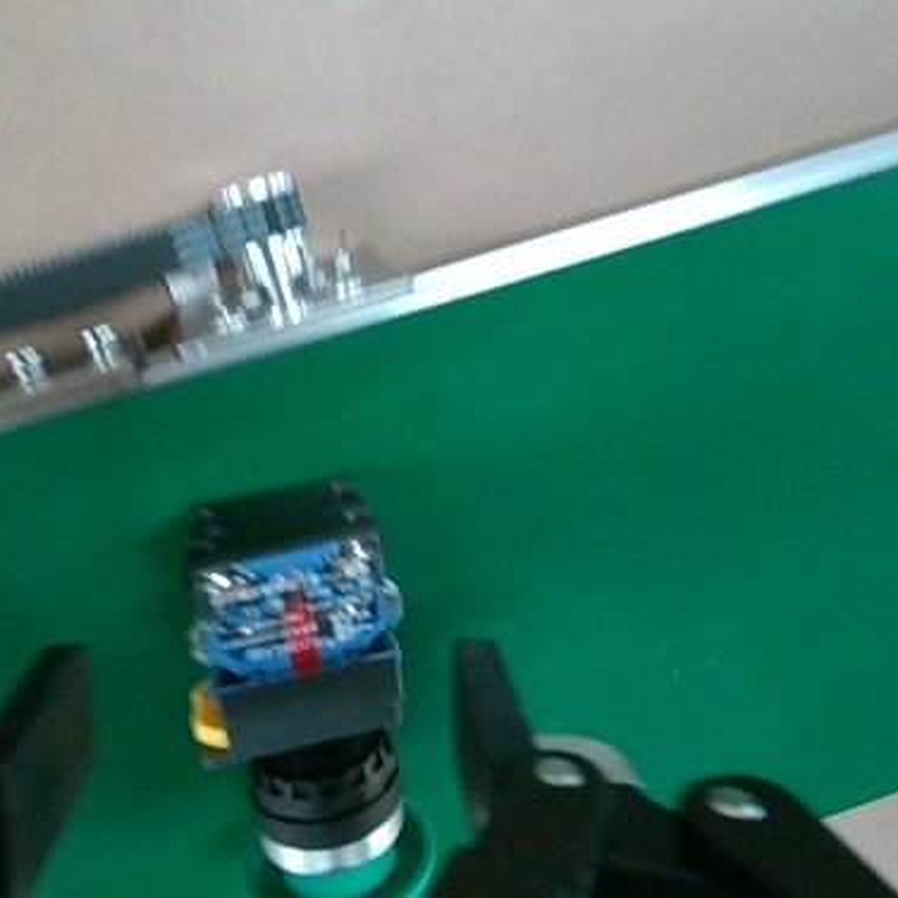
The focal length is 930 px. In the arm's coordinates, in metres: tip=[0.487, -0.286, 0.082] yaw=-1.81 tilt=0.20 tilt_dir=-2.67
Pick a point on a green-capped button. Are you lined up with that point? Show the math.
Green-capped button: pixel (292, 641)
Going straight down, the gripper lands at: (271, 684)
Gap right in the picture ≈ 0.003 m
Gap up in the picture ≈ 0.007 m
Picture right, in the arm's axes = (cos(yaw), sin(yaw)) = (cos(-1.81), sin(-1.81)) = (-0.237, -0.972)
Picture up, in the arm's axes = (-sin(yaw), cos(yaw)) = (0.972, -0.237)
Move = gap right × picture right + gap up × picture up = 0.003 × (-0.237, -0.972) + 0.007 × (0.972, -0.237) = (0.006, -0.005) m
Target = tip + move = (0.487, -0.286) + (0.006, -0.005) = (0.493, -0.291) m
Distance to move = √(0.006² + (-0.005)²) = 0.008 m
Lined up (within 0.02 m)? 0.008 < 0.02, so yes
